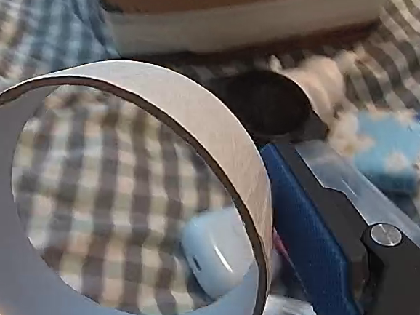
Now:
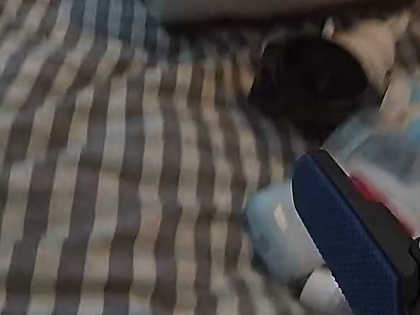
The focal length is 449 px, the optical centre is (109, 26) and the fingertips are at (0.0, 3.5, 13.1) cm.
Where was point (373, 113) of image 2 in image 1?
[318, 145]
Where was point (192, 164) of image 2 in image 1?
[128, 189]
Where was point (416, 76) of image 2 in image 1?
[366, 109]
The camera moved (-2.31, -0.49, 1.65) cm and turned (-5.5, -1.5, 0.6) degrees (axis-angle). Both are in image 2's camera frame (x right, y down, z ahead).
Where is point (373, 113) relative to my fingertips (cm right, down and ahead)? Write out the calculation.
Same point in image 1: (318, 145)
Lens distortion: too large to triangulate
Depth by eye ≈ 20.7 cm
Right of the camera ≈ 14.2 cm
Down from the camera ≈ 4.7 cm
Offset = (right, down, depth) − fingertips = (14.2, 4.7, 20.7) − (0.0, 3.5, 13.1) = (14.2, 1.2, 7.6) cm
Is that point where the fingertips would close? no
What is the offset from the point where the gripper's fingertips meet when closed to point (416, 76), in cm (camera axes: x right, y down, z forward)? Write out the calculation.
Same point in image 1: (366, 109)
Lens distortion: too large to triangulate
Depth by eye ≈ 24.1 cm
Right of the camera ≈ 20.1 cm
Down from the camera ≈ 3.3 cm
Offset = (right, down, depth) − fingertips = (20.1, 3.3, 24.1) − (0.0, 3.5, 13.1) = (20.1, -0.2, 11.0) cm
Is that point where the fingertips would close? no
